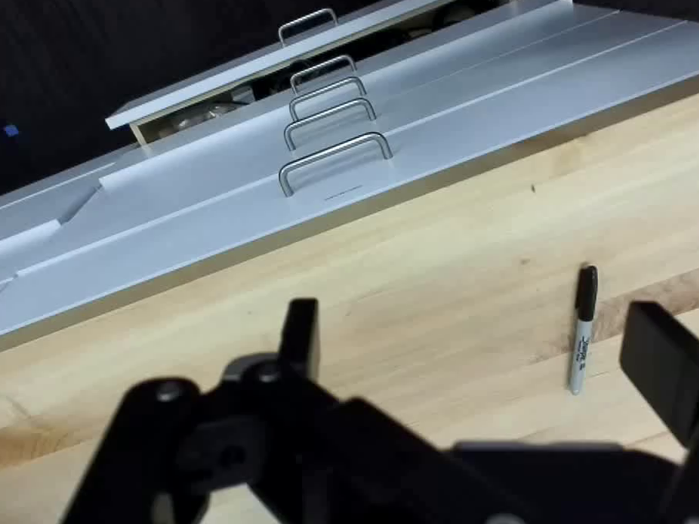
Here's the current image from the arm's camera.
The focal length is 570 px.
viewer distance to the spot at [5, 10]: 44.9 in
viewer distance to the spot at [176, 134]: 40.9 in
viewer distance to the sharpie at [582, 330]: 19.0 in
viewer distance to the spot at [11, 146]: 49.8 in
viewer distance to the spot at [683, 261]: 18.5 in
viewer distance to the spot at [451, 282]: 18.3 in
